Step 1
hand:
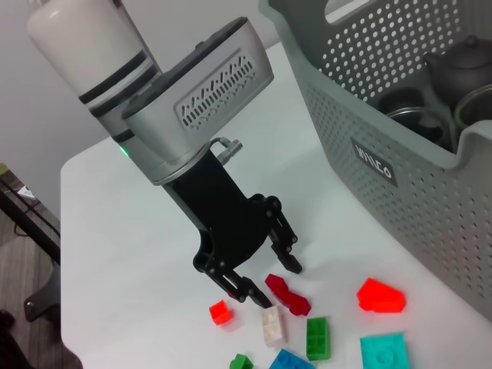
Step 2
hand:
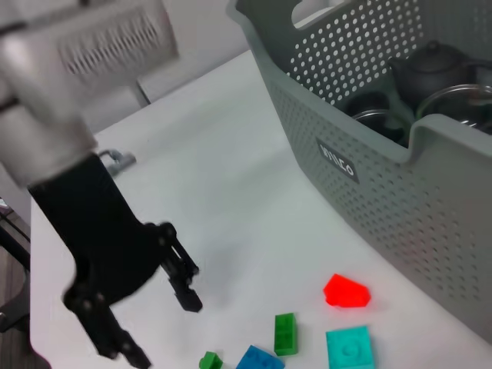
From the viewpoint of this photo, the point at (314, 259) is 424mm away.
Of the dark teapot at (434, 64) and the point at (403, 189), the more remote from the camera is the dark teapot at (434, 64).
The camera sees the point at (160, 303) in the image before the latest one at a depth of 469mm.
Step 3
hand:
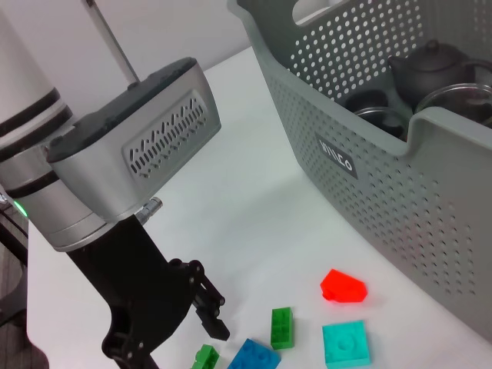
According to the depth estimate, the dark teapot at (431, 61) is 505mm from the camera.
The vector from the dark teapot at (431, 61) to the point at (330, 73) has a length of 107mm.
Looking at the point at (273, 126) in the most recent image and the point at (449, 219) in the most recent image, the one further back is the point at (273, 126) in the most recent image.
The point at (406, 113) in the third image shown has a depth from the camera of 516mm.
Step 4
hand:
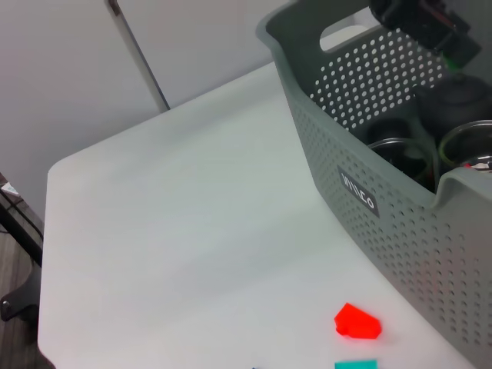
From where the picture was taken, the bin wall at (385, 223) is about 335mm away.
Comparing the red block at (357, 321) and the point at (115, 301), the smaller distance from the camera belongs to the red block at (357, 321).
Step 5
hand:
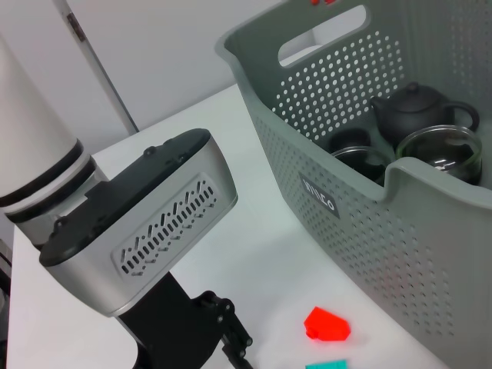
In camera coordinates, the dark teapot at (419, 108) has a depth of 517mm.
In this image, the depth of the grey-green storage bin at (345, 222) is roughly 343mm.
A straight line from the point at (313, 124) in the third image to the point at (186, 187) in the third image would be 246mm long.
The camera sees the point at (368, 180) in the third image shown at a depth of 327mm.
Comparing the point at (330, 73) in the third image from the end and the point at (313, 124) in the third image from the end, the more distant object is the point at (330, 73) in the third image from the end.
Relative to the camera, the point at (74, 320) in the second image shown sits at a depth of 486mm.
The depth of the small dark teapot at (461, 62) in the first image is 487mm.
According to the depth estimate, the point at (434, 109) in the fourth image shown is 509mm from the camera.
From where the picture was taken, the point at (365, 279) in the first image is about 393mm away.
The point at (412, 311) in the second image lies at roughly 354mm from the camera.
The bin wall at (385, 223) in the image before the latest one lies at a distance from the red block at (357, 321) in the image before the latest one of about 90mm.
